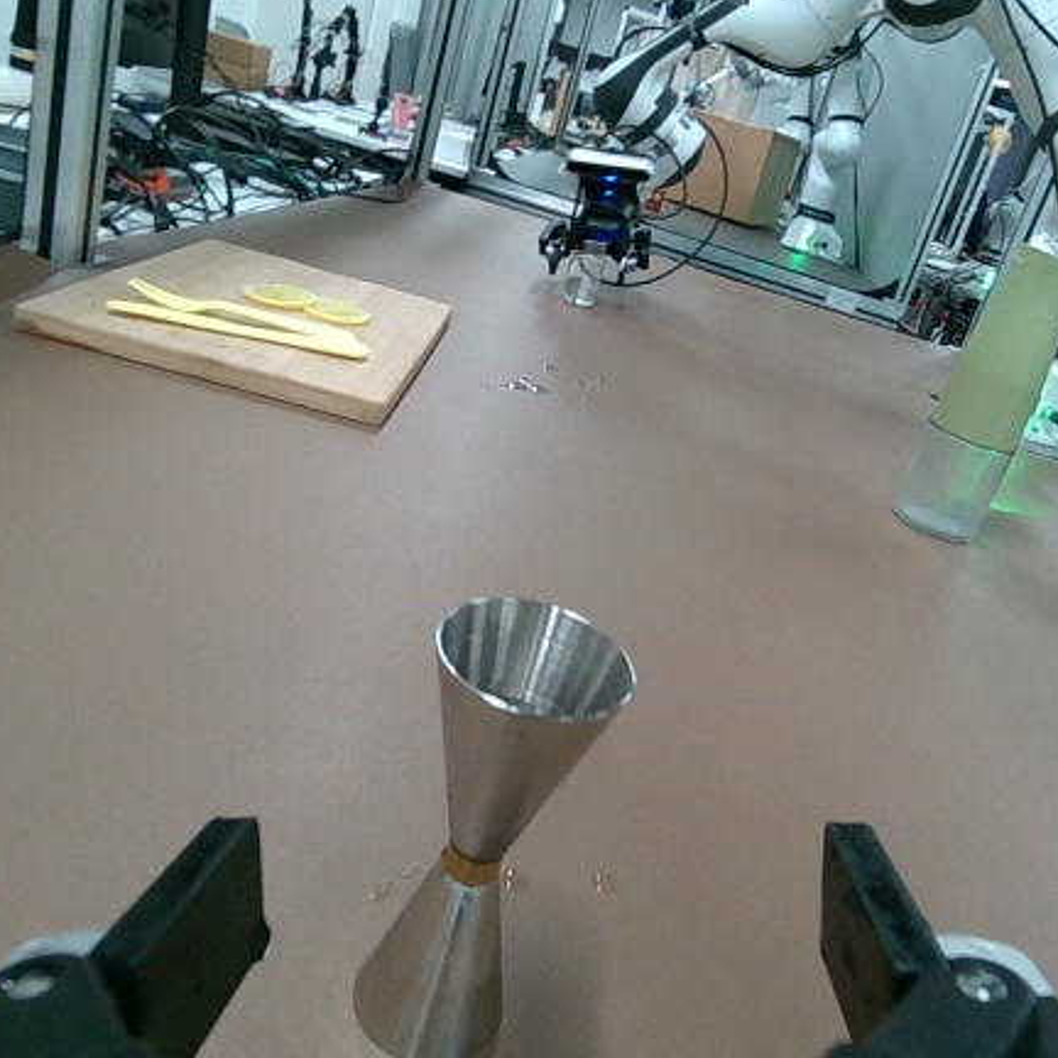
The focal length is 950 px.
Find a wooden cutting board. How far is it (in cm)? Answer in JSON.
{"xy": [361, 390], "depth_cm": 63.4}
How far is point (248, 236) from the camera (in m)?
1.024
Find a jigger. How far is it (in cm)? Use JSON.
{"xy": [535, 679], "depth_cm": 23.5}
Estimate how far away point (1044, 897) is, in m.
0.381
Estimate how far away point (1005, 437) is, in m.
0.732
